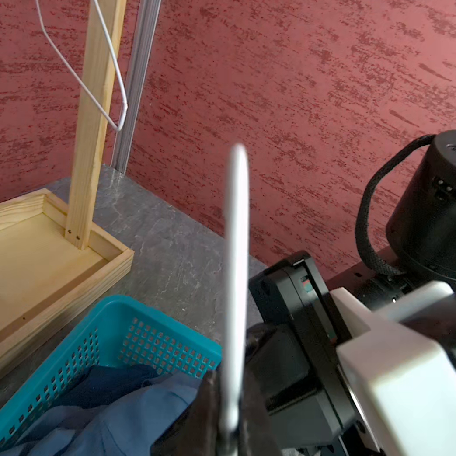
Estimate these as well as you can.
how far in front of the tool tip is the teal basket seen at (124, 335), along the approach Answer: 0.255 m or so.
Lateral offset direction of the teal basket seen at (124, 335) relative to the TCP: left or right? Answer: Looks like left.
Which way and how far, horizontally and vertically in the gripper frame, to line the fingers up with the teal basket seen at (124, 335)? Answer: It's 0.154 m to the left and 0.256 m down in the gripper's frame.
